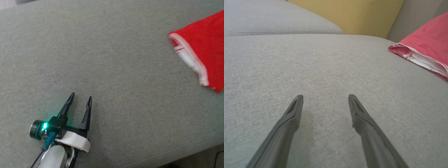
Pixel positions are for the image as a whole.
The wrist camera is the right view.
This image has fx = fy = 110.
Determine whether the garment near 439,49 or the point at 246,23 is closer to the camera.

the garment near 439,49

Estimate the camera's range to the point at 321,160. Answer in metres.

0.080 m

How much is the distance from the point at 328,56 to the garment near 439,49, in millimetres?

268 mm

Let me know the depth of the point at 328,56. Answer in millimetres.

204 mm

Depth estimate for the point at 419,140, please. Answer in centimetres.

12.2 cm

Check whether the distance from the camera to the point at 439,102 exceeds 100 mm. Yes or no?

yes

